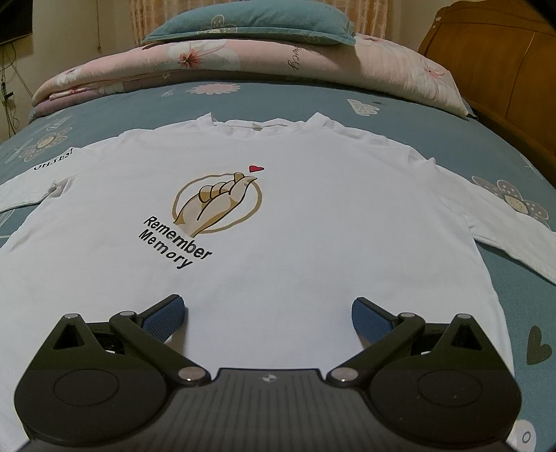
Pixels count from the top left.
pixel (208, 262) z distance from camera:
16.9 cm.
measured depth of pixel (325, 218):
20.1 cm.
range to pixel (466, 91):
67.0 cm.
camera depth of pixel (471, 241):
17.5 cm.
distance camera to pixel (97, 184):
24.7 cm.
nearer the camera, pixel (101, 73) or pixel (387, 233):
Pixel (387, 233).
